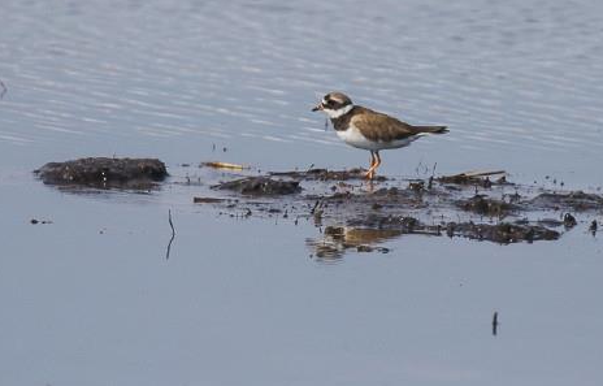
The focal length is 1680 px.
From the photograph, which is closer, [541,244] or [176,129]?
[541,244]

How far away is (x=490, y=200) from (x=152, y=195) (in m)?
2.94

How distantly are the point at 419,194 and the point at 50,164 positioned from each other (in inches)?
131

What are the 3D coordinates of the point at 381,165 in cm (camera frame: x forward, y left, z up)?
(1681, -80, 27)

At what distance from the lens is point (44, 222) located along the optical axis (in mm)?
13416

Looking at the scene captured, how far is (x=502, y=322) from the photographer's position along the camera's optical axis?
11.2 metres

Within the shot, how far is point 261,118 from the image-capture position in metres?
17.8

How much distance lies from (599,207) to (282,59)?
6930 mm

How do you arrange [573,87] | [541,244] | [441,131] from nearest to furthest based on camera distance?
1. [541,244]
2. [441,131]
3. [573,87]

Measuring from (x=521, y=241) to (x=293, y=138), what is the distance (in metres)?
4.33

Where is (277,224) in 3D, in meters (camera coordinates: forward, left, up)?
(13.82, 0.20, -0.26)

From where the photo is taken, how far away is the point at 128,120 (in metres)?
17.5

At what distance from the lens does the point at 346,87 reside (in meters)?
19.1

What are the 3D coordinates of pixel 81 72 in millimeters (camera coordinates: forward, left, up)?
(19430, 2556, 1402)

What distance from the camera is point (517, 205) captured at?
14.6 metres

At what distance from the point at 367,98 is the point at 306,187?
12.0 ft

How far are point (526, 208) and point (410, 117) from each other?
11.2 feet

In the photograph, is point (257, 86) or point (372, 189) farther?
point (257, 86)

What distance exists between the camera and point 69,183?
14804mm

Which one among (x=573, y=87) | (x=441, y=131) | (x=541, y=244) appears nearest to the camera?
(x=541, y=244)

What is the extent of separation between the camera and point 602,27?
23.1 meters

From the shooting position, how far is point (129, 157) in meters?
15.7

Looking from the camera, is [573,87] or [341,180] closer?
[341,180]
